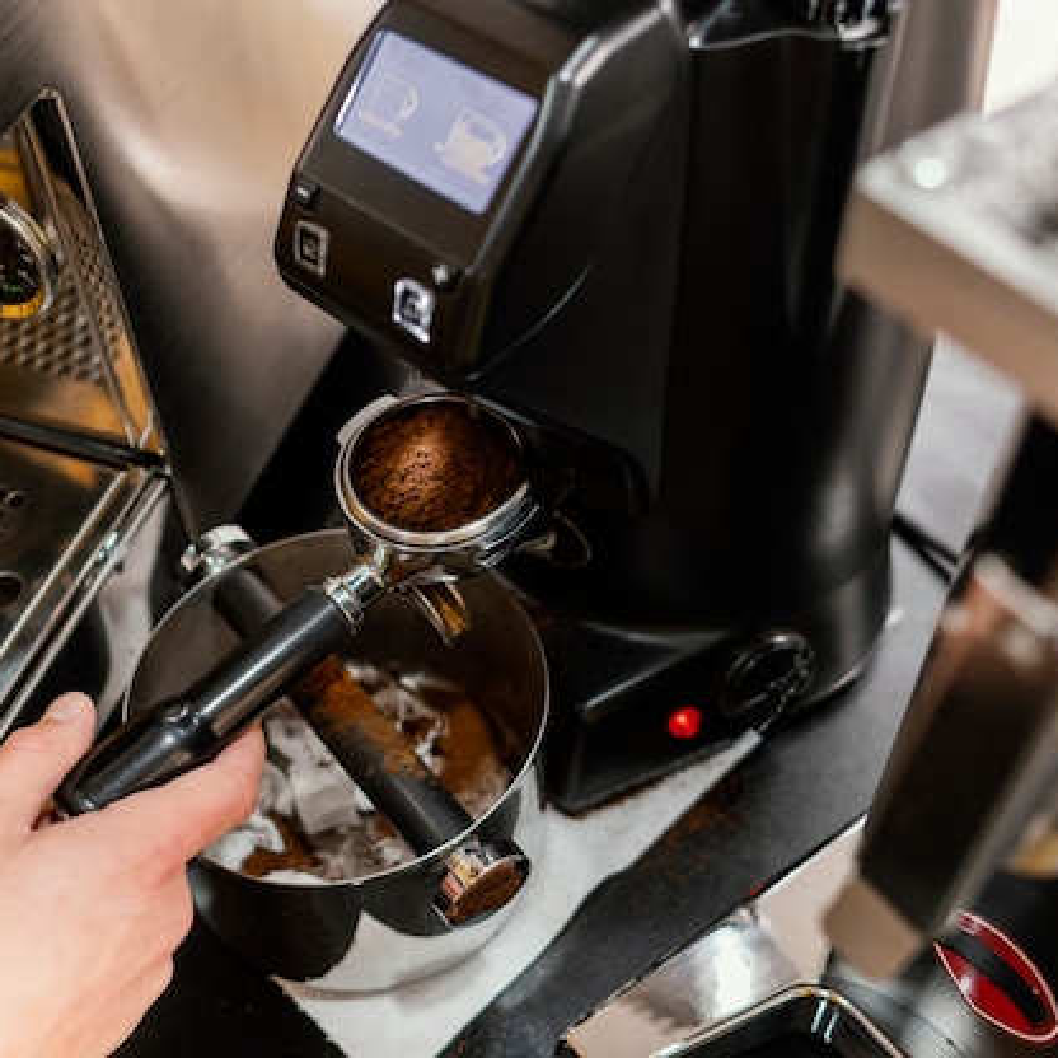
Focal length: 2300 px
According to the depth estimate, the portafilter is 78.4 centimetres from the camera.
